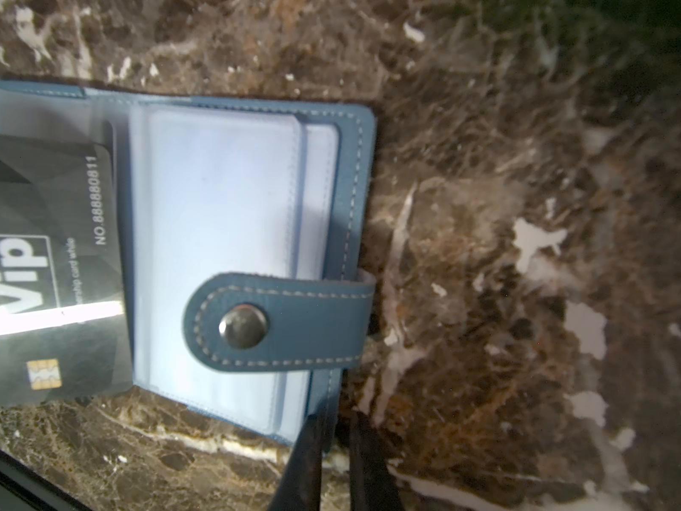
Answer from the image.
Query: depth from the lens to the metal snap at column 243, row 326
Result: Somewhere near 6.0 centimeters.
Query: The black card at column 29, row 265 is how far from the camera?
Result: Roughly 8.9 centimeters.
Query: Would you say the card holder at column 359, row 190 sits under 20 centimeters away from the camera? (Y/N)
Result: Y
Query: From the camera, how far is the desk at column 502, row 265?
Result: It's about 7.7 centimeters away.
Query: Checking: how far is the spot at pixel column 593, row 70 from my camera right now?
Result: Maybe 6.7 centimeters.
